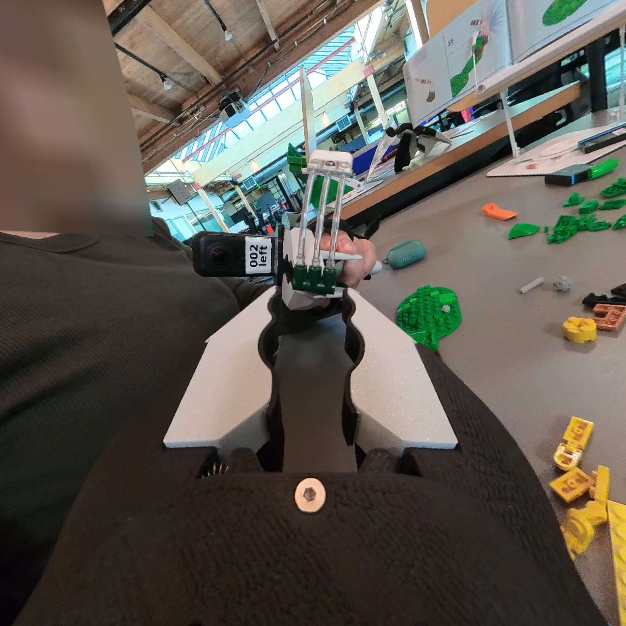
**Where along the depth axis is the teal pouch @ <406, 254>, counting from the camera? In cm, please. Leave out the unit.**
40.2

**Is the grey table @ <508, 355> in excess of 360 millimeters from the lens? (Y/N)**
N

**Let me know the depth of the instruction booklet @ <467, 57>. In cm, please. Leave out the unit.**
48.5

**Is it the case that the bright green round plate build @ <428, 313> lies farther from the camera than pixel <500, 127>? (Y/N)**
N

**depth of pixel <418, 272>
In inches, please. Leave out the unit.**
15.0

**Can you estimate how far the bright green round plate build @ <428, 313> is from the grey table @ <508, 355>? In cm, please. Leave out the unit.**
8.4

